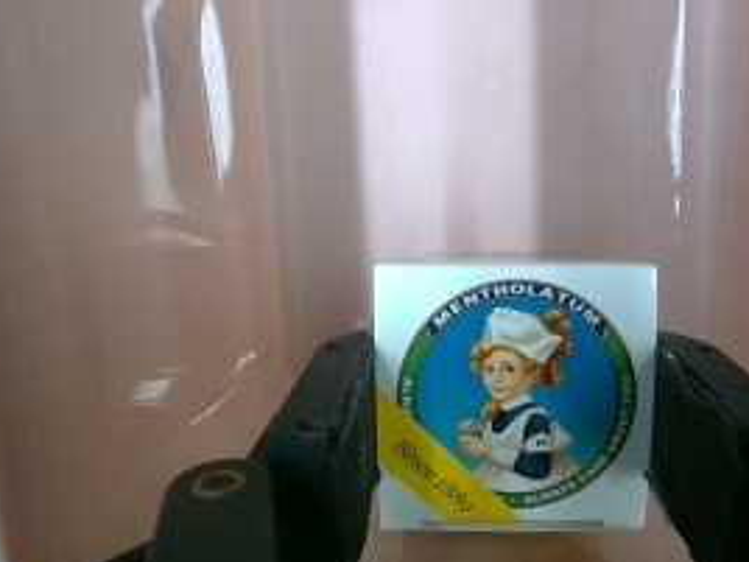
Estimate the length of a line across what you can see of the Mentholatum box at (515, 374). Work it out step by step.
Real span ≈ 4.3 cm
Edges: (515, 261), (515, 529)
Apparent span = 529 − 261 = 268 px
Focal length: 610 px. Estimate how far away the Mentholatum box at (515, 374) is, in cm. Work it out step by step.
Depth = focal length × real span ÷ apparent span = 610 × 4.3 ÷ 268 = 9.8 cm
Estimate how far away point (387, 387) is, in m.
0.095
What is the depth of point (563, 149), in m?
0.191
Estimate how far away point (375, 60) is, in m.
0.185
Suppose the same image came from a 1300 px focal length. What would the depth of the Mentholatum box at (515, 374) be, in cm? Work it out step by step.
Depth = focal length × real span ÷ apparent span = 1300 × 4.3 ÷ 268 = 20.9 cm
